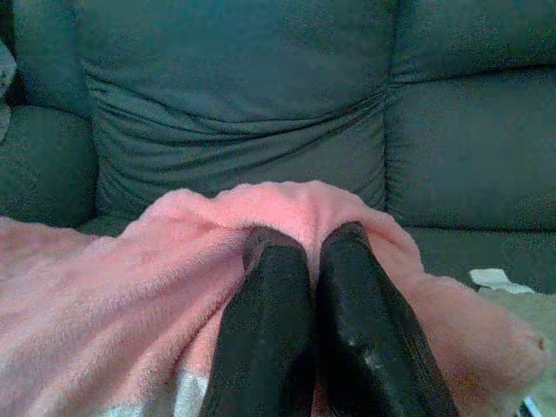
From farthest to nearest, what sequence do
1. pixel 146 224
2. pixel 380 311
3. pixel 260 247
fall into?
pixel 146 224
pixel 260 247
pixel 380 311

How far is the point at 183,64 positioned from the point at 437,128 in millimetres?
401

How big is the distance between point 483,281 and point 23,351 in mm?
490

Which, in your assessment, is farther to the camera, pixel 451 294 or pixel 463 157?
pixel 463 157

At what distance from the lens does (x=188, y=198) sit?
0.126m

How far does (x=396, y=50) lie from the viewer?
1.789 ft

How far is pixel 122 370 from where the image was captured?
0.266 feet

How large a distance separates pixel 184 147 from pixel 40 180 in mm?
223

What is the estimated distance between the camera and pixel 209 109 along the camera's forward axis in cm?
52.5

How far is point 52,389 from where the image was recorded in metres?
0.076

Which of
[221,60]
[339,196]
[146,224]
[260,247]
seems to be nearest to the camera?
[260,247]

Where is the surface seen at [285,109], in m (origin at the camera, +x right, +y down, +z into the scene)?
(0.011, -0.145, 0.529)

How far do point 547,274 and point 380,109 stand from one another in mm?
333

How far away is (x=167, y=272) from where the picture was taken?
97 mm

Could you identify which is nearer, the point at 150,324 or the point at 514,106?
the point at 150,324

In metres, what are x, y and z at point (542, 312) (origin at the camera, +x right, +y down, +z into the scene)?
(0.261, 0.106, 0.344)

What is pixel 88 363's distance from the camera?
0.079 metres

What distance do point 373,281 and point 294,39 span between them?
0.500 m

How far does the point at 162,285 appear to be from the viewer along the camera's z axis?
9.5cm

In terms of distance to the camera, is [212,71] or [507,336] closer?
[507,336]

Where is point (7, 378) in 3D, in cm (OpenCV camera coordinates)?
(-6.0, 3.8, 7.7)

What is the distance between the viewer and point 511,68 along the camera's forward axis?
54.3cm

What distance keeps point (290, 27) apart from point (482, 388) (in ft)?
1.681
